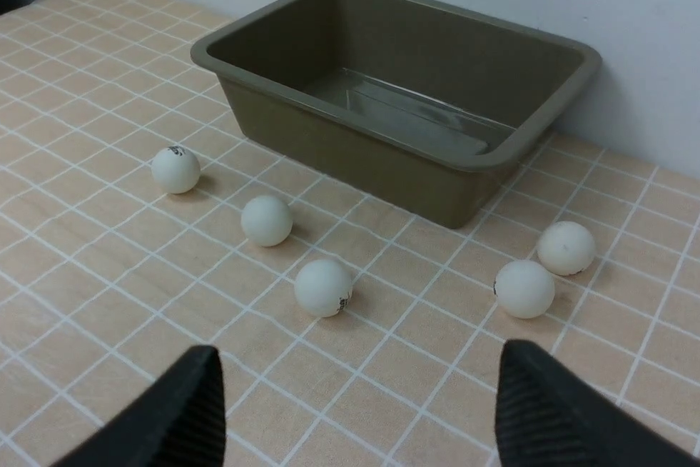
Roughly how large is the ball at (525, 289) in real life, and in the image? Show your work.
Actual size ≈ 4.0 cm
Endpoints: (502, 267), (546, 310)
Size in pixels = √((546 - 502)² + (310 - 267)²) = 62 px
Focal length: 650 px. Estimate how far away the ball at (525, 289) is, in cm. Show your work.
Depth = focal length · actual size / size in pixels = 650 · 4.0 / 62 = 41.9 cm
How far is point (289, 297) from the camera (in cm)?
46.5
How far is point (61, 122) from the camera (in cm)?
63.9
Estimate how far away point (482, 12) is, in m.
0.618
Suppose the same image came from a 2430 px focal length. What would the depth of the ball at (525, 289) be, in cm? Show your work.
Depth = focal length · actual size / size in pixels = 2430 · 4.0 / 62 = 156.8 cm
